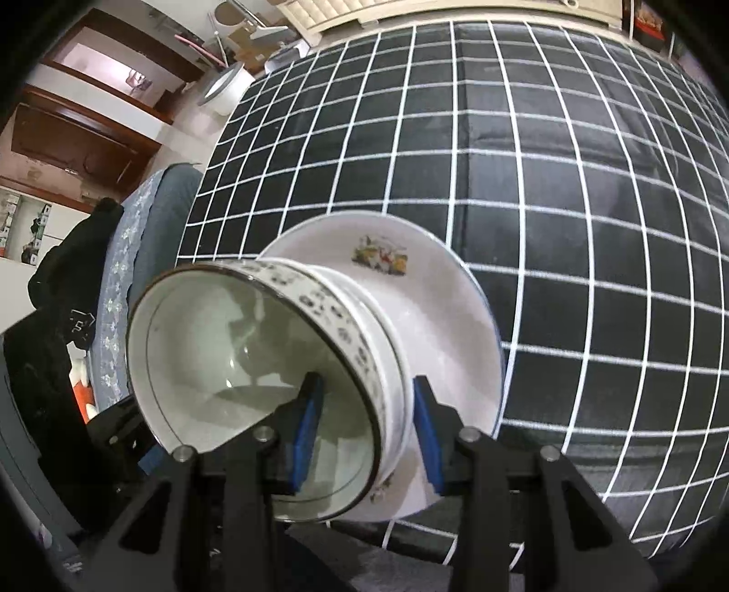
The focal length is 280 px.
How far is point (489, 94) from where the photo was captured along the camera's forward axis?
167mm

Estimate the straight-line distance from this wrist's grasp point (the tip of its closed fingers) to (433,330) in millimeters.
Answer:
45

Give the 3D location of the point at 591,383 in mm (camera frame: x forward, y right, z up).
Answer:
(121, 134, -44)

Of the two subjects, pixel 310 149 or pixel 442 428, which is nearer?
pixel 442 428

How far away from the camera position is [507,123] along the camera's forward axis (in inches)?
6.28

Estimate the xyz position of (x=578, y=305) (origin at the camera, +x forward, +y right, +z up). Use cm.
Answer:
(13.1, 12.7, 0.2)

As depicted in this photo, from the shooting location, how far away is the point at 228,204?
27.9cm

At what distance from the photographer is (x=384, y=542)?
155mm

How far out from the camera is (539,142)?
0.486 ft

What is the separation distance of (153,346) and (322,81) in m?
0.335

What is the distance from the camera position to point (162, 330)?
105mm

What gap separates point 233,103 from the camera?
3.533 feet

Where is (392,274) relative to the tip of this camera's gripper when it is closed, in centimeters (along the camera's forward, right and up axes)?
(2.3, 1.4, 5.6)

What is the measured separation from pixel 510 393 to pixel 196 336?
17.5cm

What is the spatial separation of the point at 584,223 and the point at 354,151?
189 mm

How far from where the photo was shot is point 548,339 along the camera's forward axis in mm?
137

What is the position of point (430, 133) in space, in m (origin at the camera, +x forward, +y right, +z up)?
(0.186, 0.052, 0.141)

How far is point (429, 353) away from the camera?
14.2 centimetres

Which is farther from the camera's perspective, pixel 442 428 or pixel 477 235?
pixel 477 235

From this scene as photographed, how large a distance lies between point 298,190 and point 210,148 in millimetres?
1553

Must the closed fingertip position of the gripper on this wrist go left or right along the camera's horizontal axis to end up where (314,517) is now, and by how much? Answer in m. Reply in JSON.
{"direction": "left", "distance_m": 0.023}

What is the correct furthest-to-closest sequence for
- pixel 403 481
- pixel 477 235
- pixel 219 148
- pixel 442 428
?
pixel 219 148, pixel 477 235, pixel 403 481, pixel 442 428

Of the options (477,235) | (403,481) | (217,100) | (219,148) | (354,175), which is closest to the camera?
(403,481)

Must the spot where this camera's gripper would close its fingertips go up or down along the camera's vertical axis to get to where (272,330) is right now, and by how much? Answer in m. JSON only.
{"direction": "up", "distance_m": 0.026}

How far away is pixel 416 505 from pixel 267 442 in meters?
0.101

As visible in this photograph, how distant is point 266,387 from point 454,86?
0.924ft

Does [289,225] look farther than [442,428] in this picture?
Yes
